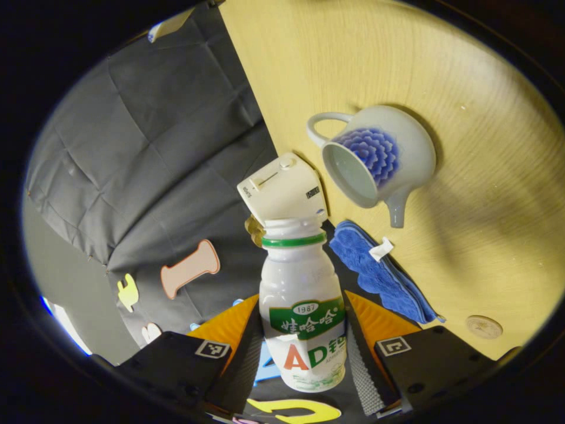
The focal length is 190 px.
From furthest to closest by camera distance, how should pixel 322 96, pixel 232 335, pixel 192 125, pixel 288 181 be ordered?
pixel 192 125
pixel 288 181
pixel 322 96
pixel 232 335

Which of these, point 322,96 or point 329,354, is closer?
point 329,354

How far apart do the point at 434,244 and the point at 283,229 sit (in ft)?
0.57

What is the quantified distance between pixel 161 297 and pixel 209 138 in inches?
26.43

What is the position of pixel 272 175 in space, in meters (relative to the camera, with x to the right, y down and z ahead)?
(-0.018, -0.075, 0.339)

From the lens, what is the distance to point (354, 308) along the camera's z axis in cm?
9.9

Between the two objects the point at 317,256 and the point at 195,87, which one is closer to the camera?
the point at 317,256

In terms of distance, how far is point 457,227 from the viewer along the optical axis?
0.11 m

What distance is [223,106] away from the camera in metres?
0.48

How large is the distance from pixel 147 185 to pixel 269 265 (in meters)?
0.58

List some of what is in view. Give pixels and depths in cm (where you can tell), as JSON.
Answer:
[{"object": "bottle", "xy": [301, 311], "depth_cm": 8.7}, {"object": "open teapot", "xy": [372, 159]}]

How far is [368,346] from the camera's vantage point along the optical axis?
0.06 meters

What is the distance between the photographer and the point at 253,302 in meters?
0.12

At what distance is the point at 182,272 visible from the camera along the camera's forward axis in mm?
549

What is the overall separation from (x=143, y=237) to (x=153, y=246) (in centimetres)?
5.9

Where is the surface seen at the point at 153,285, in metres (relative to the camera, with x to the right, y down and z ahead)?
(-0.525, 0.324, 0.571)

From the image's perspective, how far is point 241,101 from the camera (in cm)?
47.6

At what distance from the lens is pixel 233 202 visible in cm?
54.8
